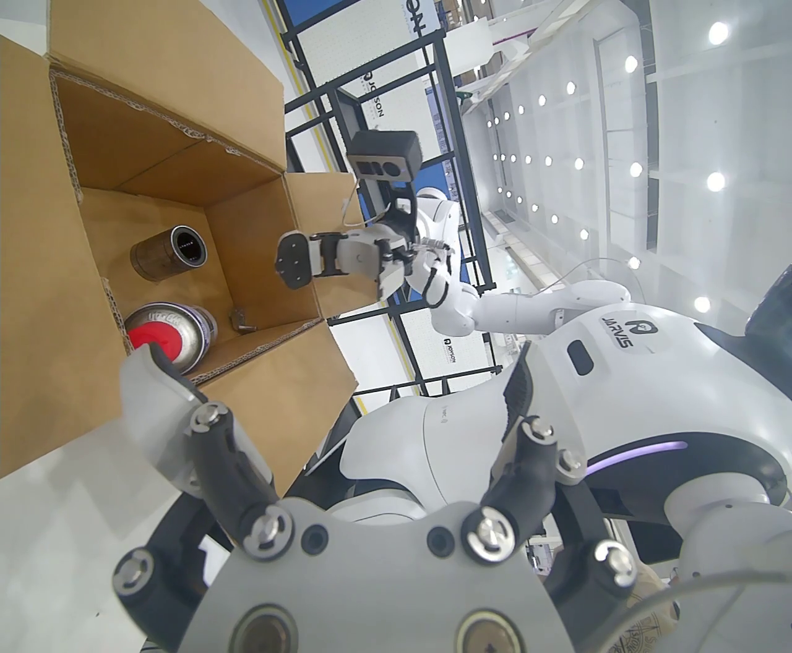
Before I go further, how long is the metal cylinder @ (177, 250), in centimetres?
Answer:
8.5cm
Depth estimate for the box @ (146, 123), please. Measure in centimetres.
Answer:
24.8cm
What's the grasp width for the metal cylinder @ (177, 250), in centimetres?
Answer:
4.8cm
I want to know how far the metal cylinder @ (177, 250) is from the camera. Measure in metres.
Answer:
0.328m
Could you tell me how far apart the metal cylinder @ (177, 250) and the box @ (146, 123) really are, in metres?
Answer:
0.126m
